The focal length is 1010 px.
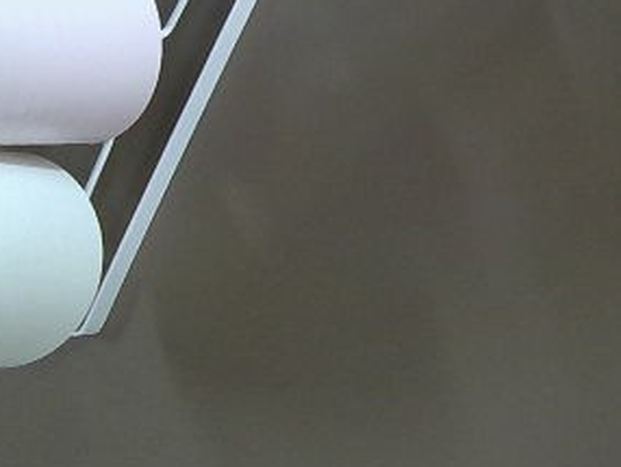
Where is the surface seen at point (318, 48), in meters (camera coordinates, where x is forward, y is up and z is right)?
(0.425, 0.078, 0.003)

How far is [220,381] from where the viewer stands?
432mm

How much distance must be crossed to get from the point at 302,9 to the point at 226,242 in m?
0.10

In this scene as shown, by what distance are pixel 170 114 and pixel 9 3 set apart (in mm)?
141

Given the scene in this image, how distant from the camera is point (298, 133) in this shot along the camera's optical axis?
426mm

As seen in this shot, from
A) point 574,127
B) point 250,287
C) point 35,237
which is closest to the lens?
point 35,237

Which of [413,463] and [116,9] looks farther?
[413,463]

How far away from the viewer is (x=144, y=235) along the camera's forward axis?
0.45 meters

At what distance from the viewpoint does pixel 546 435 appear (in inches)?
15.23

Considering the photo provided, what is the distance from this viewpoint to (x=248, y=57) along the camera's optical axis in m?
0.43

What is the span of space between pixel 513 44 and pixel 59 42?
177 millimetres

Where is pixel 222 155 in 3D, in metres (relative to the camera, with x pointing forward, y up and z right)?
(0.437, 0.033, -0.037)

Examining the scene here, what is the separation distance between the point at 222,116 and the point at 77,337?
115mm

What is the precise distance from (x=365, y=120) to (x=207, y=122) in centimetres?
7.0

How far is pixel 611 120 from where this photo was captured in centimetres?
38.4

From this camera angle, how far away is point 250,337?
0.43 m

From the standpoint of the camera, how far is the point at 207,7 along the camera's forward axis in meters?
0.44

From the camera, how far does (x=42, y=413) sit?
0.46m

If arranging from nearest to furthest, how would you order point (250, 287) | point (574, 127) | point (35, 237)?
point (35, 237)
point (574, 127)
point (250, 287)

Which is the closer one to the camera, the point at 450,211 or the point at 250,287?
the point at 450,211

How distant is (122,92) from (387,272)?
131 mm

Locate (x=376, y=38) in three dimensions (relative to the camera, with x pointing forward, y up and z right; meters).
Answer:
(0.417, 0.081, 0.027)
